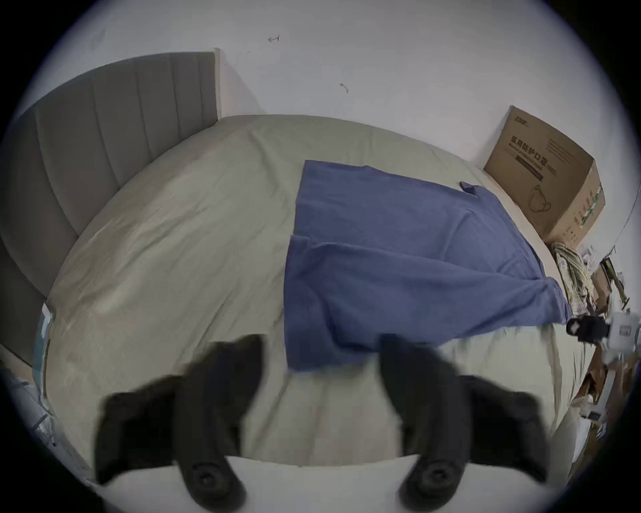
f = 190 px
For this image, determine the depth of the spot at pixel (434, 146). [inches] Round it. It's about 29 in away.
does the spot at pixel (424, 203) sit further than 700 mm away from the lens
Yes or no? no
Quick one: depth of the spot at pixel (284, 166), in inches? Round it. The spot at pixel (284, 166) sits about 13 in away.
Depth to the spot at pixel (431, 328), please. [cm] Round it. Depth: 17 cm.
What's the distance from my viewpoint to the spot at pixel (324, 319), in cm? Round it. Looks like 16 cm.
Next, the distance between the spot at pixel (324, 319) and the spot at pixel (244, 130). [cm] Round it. 63 cm or so.
